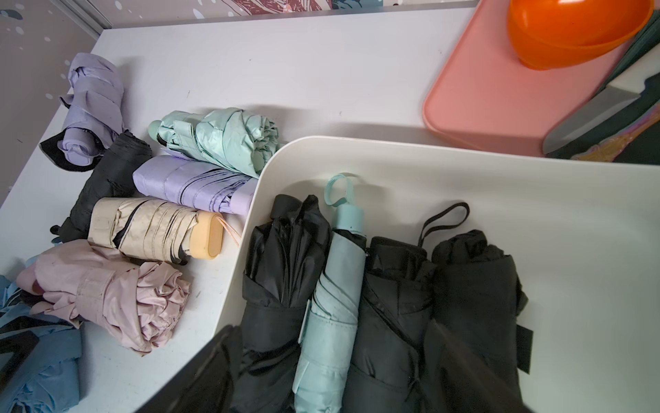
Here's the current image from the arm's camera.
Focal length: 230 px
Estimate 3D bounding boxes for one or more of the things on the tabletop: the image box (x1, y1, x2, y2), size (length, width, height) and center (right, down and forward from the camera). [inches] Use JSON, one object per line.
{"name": "beige folded umbrella", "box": [88, 198, 240, 264], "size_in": [7.1, 2.5, 1.8], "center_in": [-7.9, 1.2, 11.2]}

